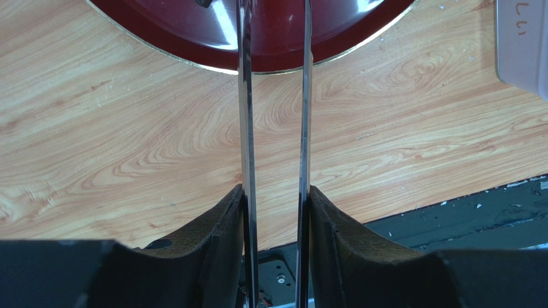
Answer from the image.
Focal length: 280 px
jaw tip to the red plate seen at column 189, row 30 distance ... 15.4 cm.
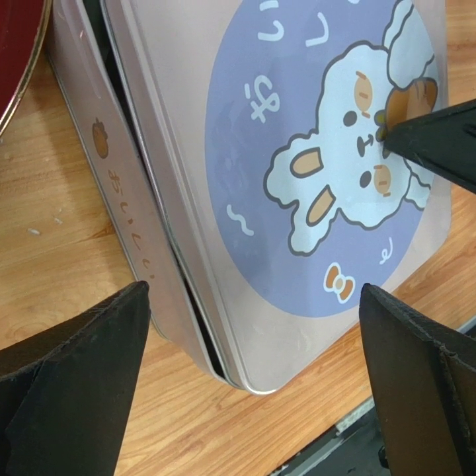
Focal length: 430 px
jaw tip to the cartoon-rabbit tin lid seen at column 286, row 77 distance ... 8.9 cm.
